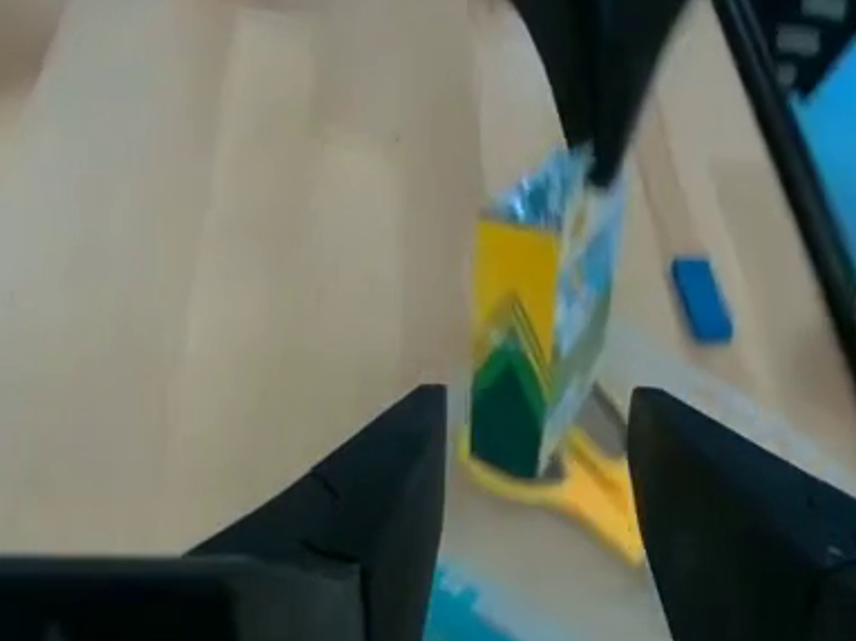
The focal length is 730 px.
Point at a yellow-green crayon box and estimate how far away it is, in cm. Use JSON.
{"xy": [548, 226], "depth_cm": 21.3}
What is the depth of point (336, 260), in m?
0.35
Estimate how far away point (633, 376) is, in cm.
35.0
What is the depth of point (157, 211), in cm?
34.6
